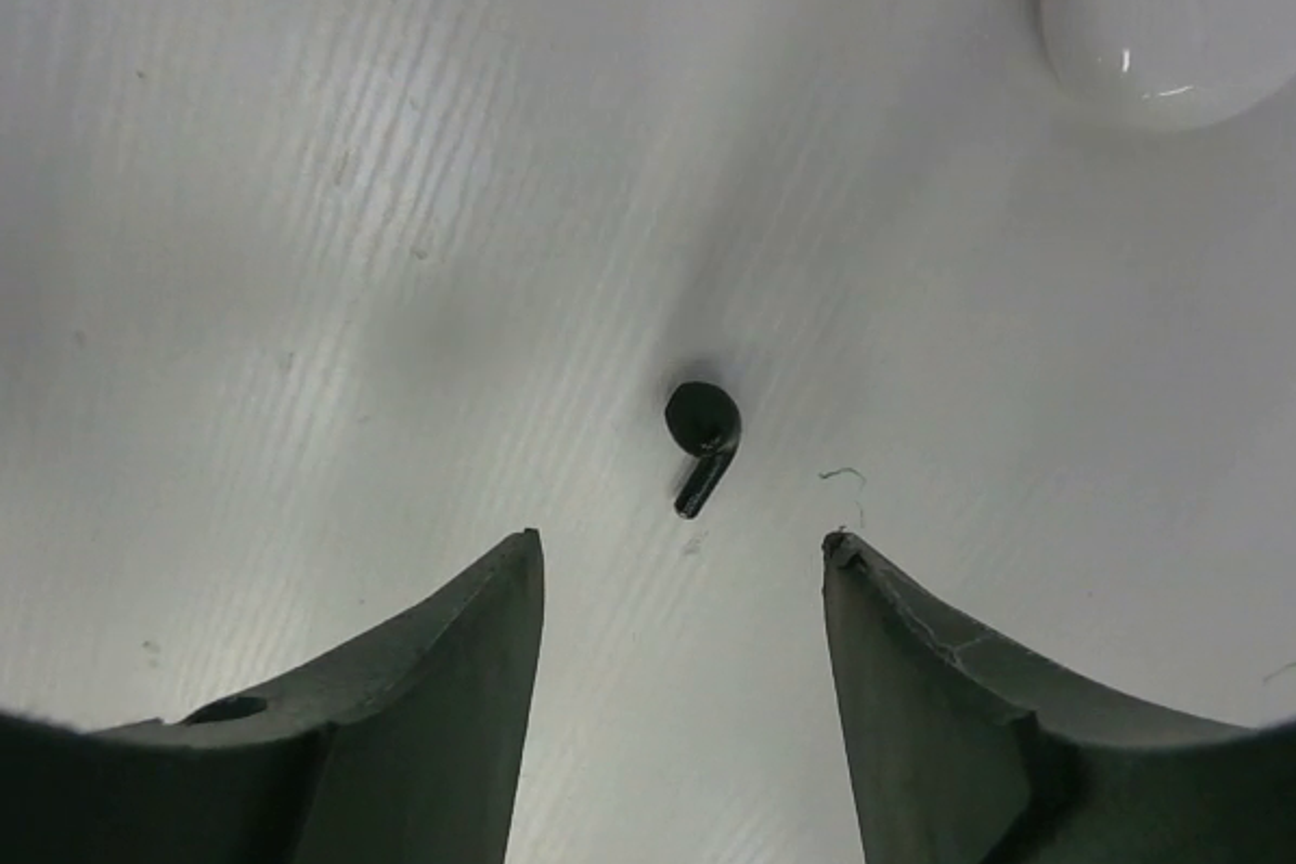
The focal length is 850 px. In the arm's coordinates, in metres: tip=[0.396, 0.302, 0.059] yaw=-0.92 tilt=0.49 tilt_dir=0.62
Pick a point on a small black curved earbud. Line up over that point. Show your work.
Small black curved earbud: pixel (701, 412)
Spot straight below the gripper: (680, 450)
Offset right in the picture ≈ 0.004 m
Offset up in the picture ≈ 0.012 m
Picture right, in the arm's axes = (cos(yaw), sin(yaw)) = (cos(-0.92), sin(-0.92)) = (0.606, -0.796)
Picture up, in the arm's axes = (-sin(yaw), cos(yaw)) = (0.796, 0.606)
Move = offset right * picture right + offset up * picture up = 0.004 * (0.606, -0.796) + 0.012 * (0.796, 0.606) = (0.012, 0.004) m
New position = tip + move = (0.396, 0.302) + (0.012, 0.004) = (0.408, 0.306) m
Distance to move = sqrt(0.012^2 + 0.004^2) = 0.013 m
Lined up to begin with (within 0.02 m)? 0.013 < 0.02, so yes
